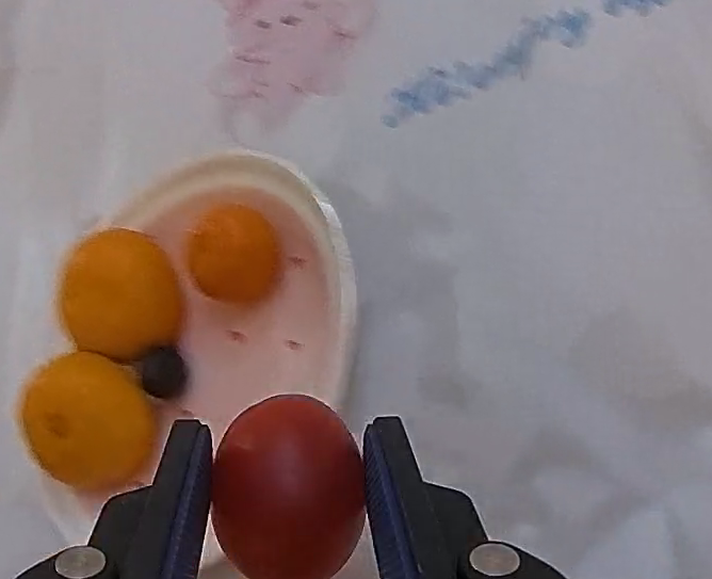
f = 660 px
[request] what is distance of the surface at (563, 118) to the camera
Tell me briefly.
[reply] Looking through the camera, the surface at (563, 118) is about 231 millimeters away.
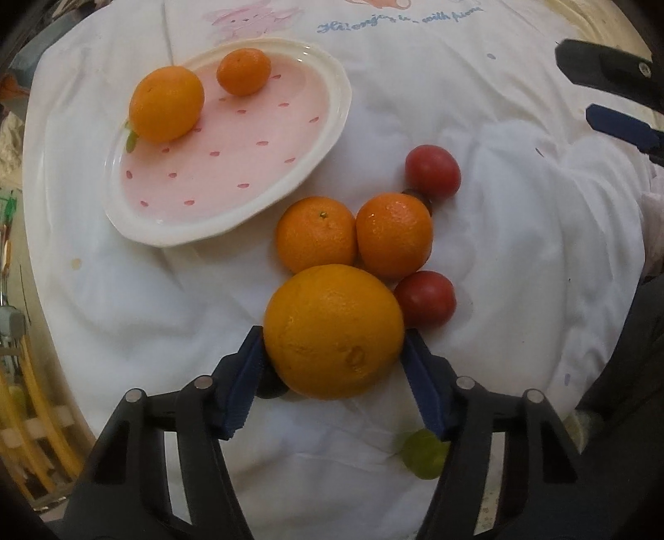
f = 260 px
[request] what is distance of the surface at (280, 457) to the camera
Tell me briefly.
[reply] Looking through the camera, the surface at (280, 457) is about 109 millimeters away.
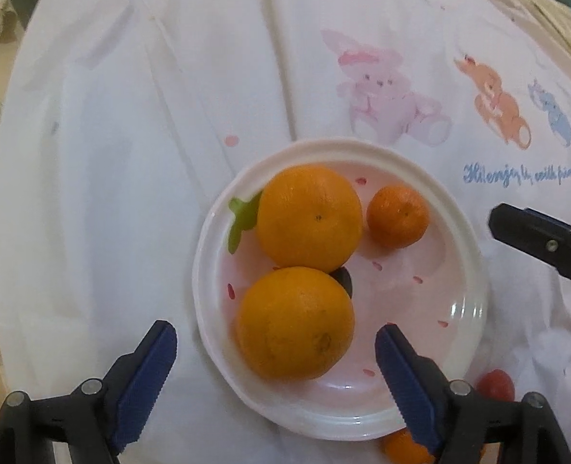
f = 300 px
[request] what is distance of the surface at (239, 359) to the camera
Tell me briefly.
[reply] Looking through the camera, the surface at (239, 359) is about 150 millimeters away.
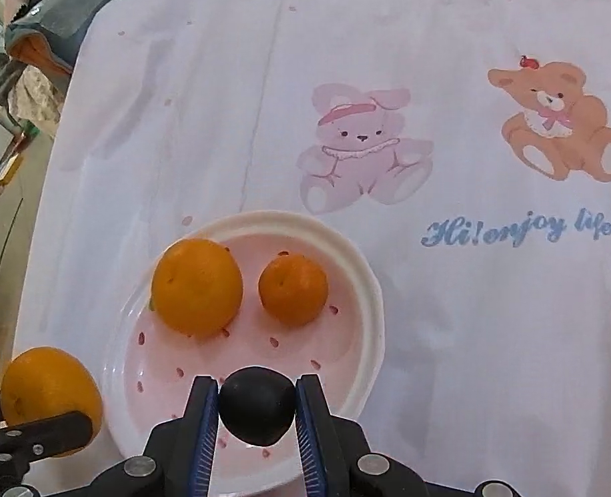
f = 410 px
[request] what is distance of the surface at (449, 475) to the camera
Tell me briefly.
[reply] Looking through the camera, the surface at (449, 475) is about 177 millimeters away.
